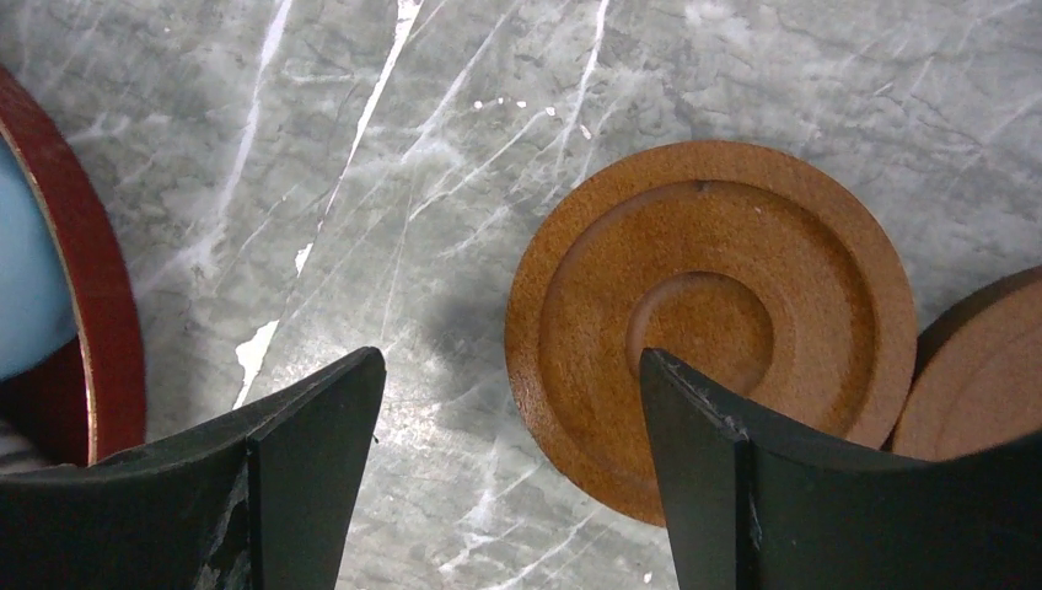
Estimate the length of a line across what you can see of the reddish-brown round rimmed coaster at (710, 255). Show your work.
Actual size ≈ 10.7 cm
Opposite edges: (512, 387), (893, 252)
Size in the image = √((893 − 512)² + (387 − 252)²) = 404 px
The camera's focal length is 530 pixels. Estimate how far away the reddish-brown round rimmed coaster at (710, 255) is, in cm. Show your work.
Distance = focal length × actual size / size in the image = 530 × 10.7 / 404 = 14.0 cm
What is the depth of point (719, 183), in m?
0.142
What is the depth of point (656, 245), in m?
0.148
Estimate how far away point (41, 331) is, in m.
0.163
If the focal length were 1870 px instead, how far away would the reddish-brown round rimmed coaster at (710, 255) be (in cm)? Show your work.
Distance = focal length × actual size / size in the image = 1870 × 10.7 / 404 = 49.5 cm
